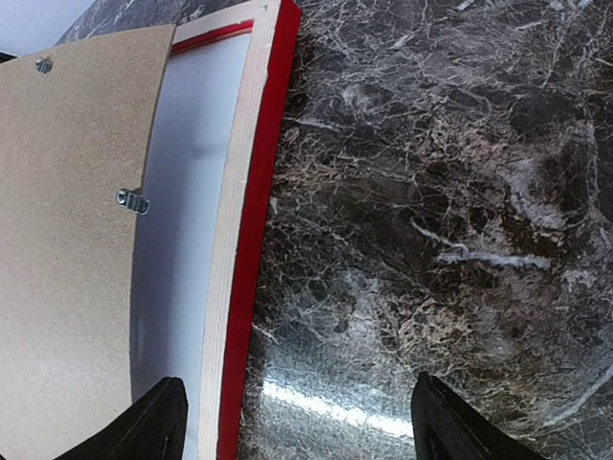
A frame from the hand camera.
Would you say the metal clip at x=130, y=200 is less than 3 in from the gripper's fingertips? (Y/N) N
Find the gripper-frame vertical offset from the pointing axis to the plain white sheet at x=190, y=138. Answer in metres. 0.056 m up
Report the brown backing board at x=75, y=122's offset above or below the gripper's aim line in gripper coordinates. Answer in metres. 0.079 m up
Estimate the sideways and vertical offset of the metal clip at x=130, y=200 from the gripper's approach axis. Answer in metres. 0.080 m to the left / 0.039 m up
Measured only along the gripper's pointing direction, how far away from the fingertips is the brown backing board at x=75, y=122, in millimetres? 93 mm
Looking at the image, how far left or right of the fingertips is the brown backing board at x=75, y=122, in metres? 0.123 m to the left
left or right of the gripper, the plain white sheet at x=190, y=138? left
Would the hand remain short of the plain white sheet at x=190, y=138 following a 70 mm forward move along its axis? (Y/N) Y
